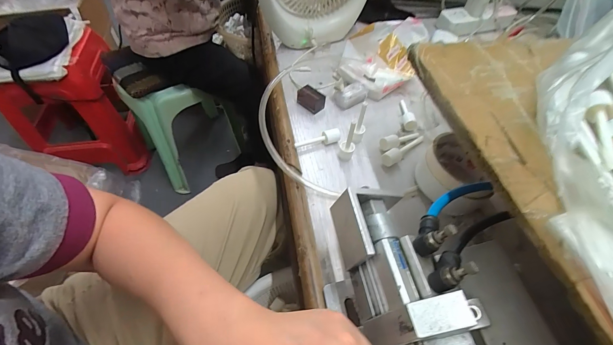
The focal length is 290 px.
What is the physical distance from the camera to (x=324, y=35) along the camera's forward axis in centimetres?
54.6

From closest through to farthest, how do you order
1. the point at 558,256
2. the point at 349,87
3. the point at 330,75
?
1. the point at 558,256
2. the point at 349,87
3. the point at 330,75

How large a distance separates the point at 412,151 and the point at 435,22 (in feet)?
1.23

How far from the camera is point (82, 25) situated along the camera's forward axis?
1000mm

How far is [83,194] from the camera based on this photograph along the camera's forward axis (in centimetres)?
24.7

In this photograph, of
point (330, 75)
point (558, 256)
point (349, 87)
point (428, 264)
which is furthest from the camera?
point (330, 75)

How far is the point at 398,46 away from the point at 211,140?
104.5 centimetres

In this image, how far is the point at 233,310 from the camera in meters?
0.19

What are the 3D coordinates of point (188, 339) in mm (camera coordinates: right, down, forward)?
(-71, 101, 177)

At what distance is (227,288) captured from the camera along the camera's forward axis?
0.20m

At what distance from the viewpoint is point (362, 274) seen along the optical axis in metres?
0.23

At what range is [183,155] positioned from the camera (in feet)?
4.46

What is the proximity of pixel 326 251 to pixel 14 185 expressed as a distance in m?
0.26

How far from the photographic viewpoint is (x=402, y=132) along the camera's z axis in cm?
42.7

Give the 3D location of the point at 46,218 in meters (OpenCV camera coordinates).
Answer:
(-0.185, 0.033, 0.208)

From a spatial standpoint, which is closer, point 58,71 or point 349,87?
point 349,87

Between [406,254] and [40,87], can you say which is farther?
[40,87]

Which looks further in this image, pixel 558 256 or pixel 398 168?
pixel 398 168

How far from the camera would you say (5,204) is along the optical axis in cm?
18.5

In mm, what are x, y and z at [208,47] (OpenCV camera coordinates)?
(-281, -357, 836)

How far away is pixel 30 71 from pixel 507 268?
3.976 ft

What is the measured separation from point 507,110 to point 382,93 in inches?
9.04

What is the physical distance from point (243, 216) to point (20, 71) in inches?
37.02
